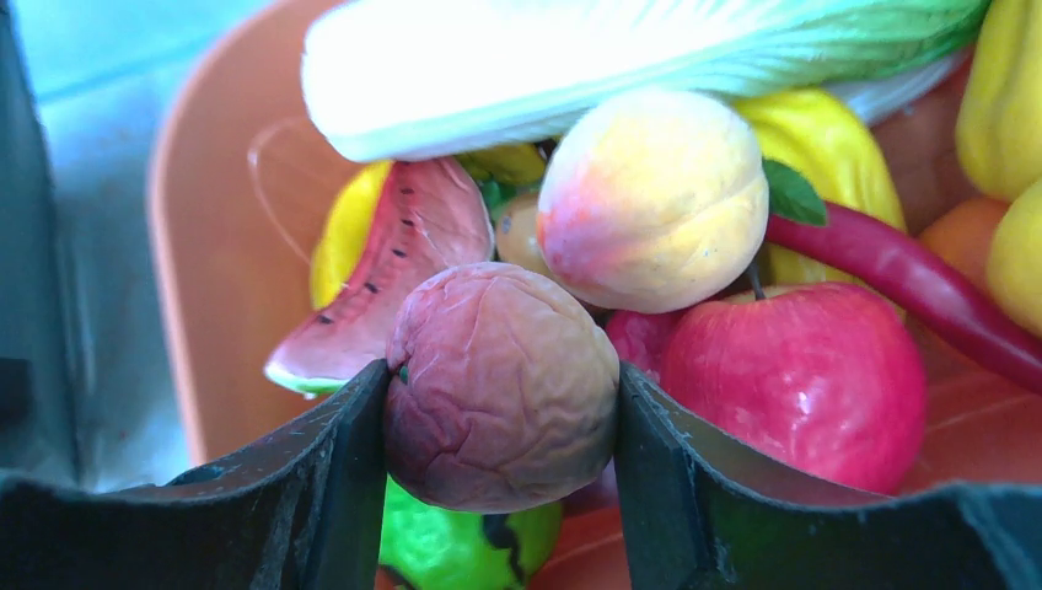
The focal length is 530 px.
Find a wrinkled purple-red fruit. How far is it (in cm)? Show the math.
Position in the image: (498, 384)
Edge pixels: (497, 514), (507, 263)
Apparent span = √((507 - 497)² + (514 - 263)²) = 251 px
Actual span ≈ 5.7 cm
Depth = focal length × actual span / apparent span = 530 × 5.7 / 251 = 12.0 cm
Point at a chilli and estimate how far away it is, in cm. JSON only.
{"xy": [909, 289], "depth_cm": 17.0}
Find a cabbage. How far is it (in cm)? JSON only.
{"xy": [590, 55], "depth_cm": 19.0}
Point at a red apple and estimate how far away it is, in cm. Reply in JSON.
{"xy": [799, 369], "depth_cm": 14.7}
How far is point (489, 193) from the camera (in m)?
0.312
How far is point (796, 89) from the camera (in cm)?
22.8
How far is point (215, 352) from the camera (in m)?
0.217
